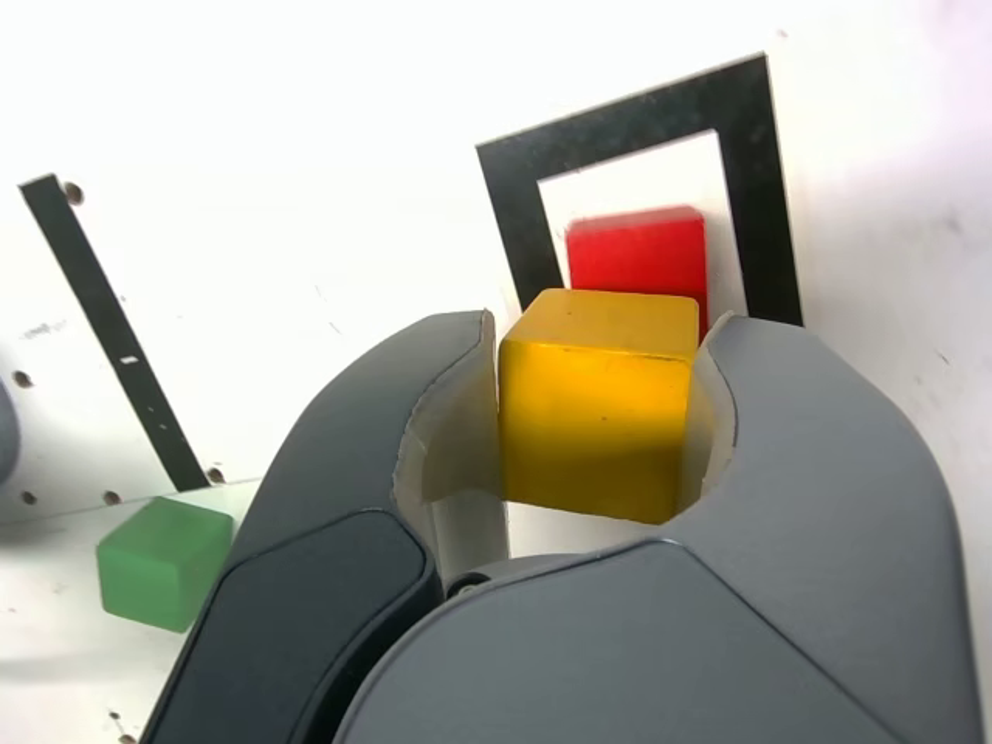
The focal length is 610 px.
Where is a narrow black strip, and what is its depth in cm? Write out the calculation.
Location: (50, 208)
Edges: (35, 180), (194, 489)
Size in pixels = √((194 − 35)² + (489 − 180)²) = 348 px
Actual size ≈ 15.0 cm
Depth = focal length × actual size / size in pixels = 610 × 15.0 / 348 = 26.3 cm
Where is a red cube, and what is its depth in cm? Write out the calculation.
Location: (648, 251)
Edges: (571, 277), (705, 272)
Size in pixels = √((705 − 571)² + (277 − 272)²) = 134 px
Actual size ≈ 3.9 cm
Depth = focal length × actual size / size in pixels = 610 × 3.9 / 134 = 17.8 cm
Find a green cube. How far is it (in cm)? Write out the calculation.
Location: (160, 561)
Edges: (142, 622), (176, 503)
Size in pixels = √((176 − 142)² + (622 − 503)²) = 124 px
Actual size ≈ 5.4 cm
Depth = focal length × actual size / size in pixels = 610 × 5.4 / 124 = 26.6 cm
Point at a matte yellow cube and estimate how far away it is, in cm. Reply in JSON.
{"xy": [594, 363], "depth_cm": 11.9}
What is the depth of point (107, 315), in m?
0.266
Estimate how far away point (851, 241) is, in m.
0.204
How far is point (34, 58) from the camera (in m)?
0.231
